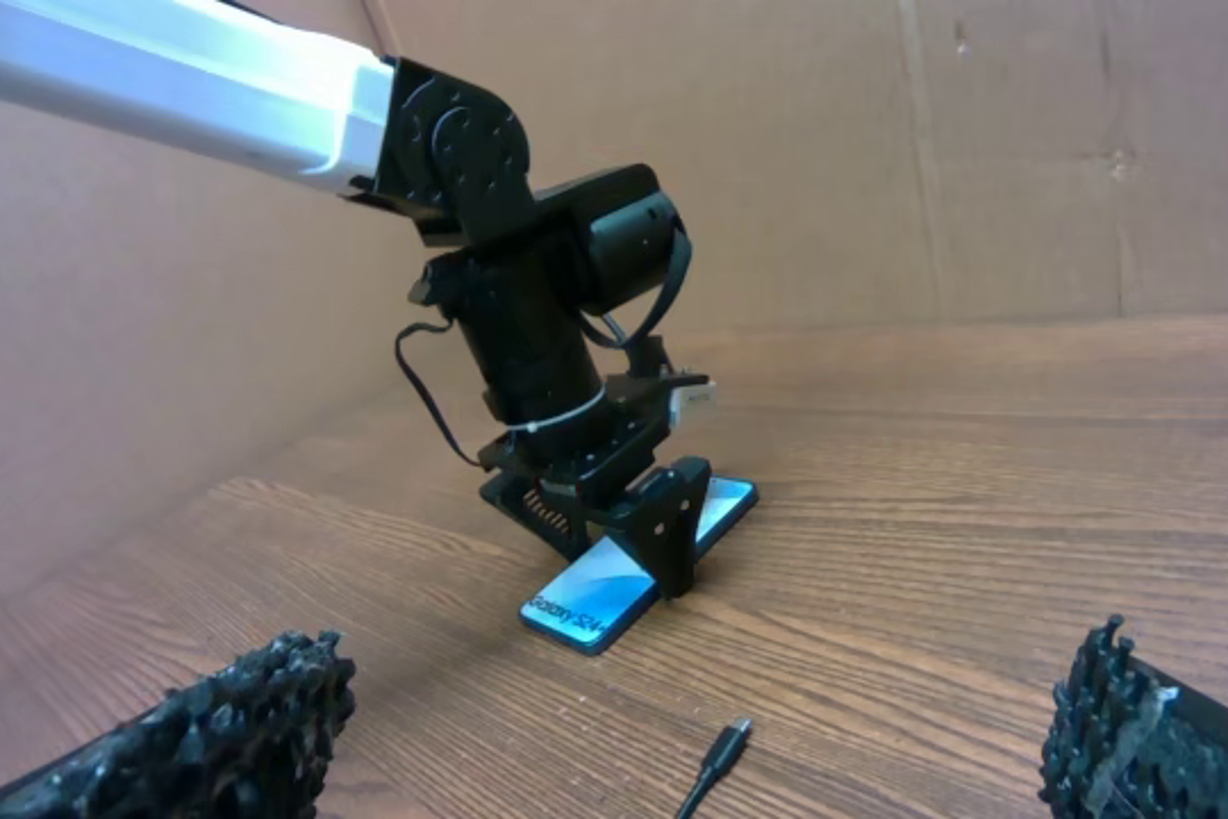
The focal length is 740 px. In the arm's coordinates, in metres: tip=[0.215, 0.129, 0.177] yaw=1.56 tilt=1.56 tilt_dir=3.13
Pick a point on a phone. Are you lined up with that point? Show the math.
Phone: pixel (592, 601)
Going straight down, the gripper lands: below the picture
Offset right in the picture: about -0.125 m
Offset up in the picture: about 0.266 m
Picture right, in the arm's axes = (cos(yaw), sin(yaw)) = (cos(1.56), sin(1.56)) = (0.011, 1.000)
Picture up, in the arm's axes = (-sin(yaw), cos(yaw)) = (-1.000, 0.011)
Move = offset right * picture right + offset up * picture up = -0.125 * (0.011, 1.000) + 0.266 * (-1.000, 0.011) = (-0.267, -0.122) m
Target = tip + move = (0.215, 0.129) + (-0.267, -0.122) = (-0.052, 0.007) m
Length of the move = sqrt((-0.267)^2 + (-0.122)^2) = 0.294 m
Lined up (within 0.02 m)? 0.294 >= 0.02, so no
